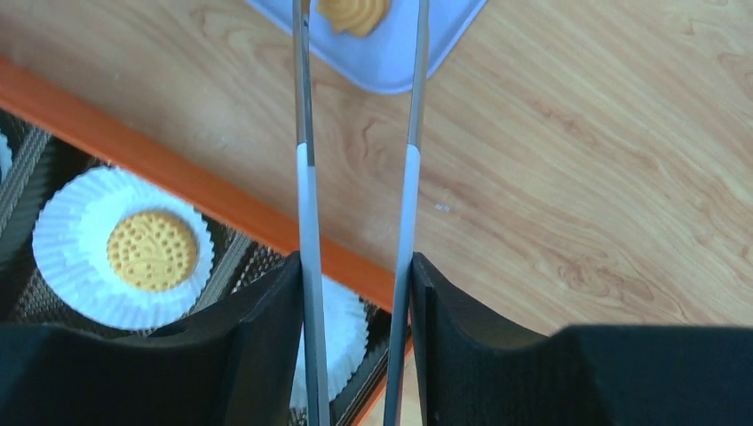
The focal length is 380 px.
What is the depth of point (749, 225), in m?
0.28
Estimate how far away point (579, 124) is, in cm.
25.0
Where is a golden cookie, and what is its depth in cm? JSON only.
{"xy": [153, 248], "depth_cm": 22.2}
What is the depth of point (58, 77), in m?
0.21
